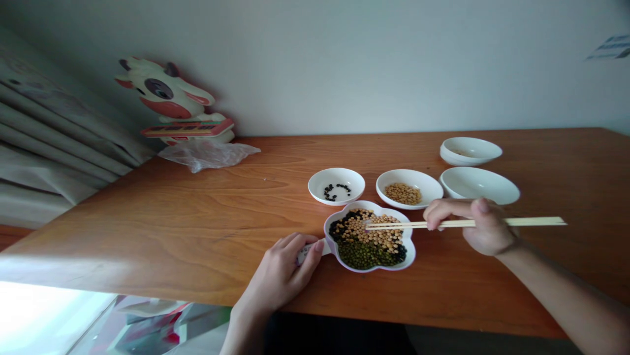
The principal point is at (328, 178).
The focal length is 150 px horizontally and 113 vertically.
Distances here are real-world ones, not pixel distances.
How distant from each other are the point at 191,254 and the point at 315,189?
27.5cm

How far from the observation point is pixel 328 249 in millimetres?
231

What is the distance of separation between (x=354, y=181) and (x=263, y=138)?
1.538ft

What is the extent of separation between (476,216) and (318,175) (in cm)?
25.7

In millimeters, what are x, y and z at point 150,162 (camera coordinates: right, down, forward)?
(-644, -77, 555)

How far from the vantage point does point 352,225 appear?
0.948ft

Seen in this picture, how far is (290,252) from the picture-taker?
212 millimetres

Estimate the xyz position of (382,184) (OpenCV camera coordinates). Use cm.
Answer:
(12.4, 1.8, 34.0)

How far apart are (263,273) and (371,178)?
0.32 m

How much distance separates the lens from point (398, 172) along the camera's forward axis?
1.071 ft

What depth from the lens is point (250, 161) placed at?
490 mm

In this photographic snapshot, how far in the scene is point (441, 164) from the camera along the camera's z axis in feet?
1.37

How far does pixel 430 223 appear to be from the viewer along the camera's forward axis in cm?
19.3

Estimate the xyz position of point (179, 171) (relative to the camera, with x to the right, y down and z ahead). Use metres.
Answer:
(-0.479, -0.029, 0.495)

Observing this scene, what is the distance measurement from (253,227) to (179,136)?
19.37 inches

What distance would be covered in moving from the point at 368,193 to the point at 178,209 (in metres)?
0.45

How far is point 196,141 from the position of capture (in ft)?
1.65

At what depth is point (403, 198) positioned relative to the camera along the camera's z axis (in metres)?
0.32
